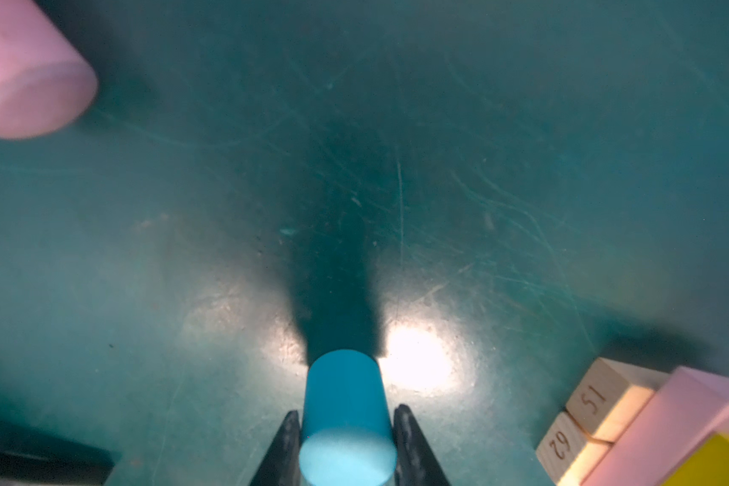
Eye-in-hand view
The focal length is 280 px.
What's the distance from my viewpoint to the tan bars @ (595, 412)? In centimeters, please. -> Around 10.7 centimeters
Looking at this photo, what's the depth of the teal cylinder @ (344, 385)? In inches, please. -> Around 3.7 inches
